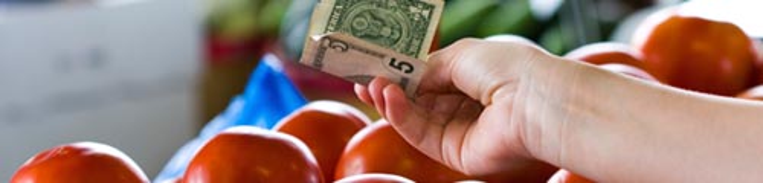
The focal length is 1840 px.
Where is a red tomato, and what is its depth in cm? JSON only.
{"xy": [696, 54], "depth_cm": 132.1}
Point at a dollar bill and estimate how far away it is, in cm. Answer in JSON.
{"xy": [362, 61], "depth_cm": 100.8}
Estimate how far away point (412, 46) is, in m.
1.013
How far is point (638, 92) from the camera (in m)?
0.975
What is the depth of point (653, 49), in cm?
134.6
